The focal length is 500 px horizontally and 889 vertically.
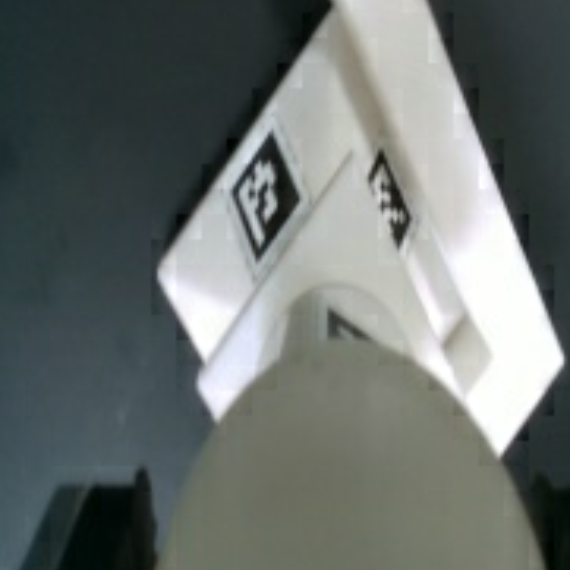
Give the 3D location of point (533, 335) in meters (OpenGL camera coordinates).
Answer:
(0.089, -0.010, -0.176)

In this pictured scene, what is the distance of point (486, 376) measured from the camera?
0.583ft

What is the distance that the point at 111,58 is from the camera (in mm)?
181

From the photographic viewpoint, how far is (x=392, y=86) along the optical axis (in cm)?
15.7

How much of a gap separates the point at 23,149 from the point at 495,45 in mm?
178

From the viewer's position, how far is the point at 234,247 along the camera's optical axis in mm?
179

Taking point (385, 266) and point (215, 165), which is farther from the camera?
point (215, 165)

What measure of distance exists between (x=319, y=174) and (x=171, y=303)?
0.205 feet

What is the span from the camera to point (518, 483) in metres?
0.22

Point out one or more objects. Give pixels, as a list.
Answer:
- bulb (344, 464)

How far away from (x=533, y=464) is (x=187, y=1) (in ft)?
0.60

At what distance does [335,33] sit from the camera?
0.17m

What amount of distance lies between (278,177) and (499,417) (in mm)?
94

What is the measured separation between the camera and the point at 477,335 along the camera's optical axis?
180mm

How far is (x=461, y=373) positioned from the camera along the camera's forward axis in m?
0.18

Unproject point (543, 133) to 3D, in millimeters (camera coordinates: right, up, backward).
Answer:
(104, 34, -195)

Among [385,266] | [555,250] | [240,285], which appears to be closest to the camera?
[385,266]

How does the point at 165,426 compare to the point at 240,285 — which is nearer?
the point at 240,285
